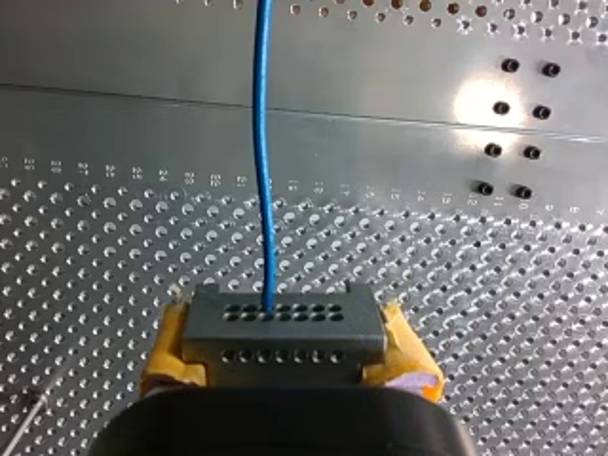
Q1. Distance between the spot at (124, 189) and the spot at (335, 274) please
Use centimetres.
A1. They're about 17.9 cm apart.

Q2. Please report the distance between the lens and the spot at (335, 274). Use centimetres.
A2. It's 46.4 cm away.

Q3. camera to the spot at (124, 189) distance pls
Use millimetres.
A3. 435 mm, roughly.

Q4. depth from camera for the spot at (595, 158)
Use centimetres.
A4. Somewhere near 45.0 cm.

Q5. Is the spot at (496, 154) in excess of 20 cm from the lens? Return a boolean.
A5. true

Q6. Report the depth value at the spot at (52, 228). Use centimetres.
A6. Depth: 43.9 cm.

